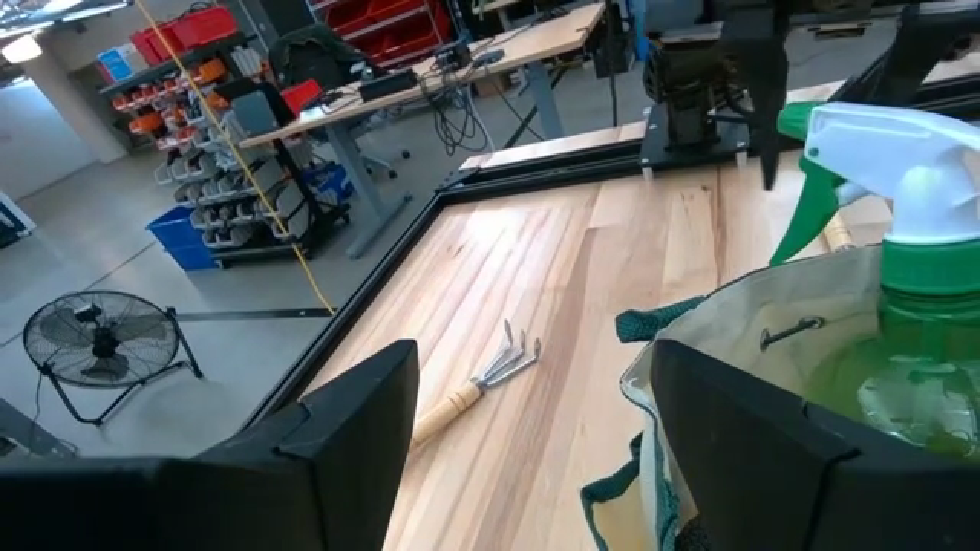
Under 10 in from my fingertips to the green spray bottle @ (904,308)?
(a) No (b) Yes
b
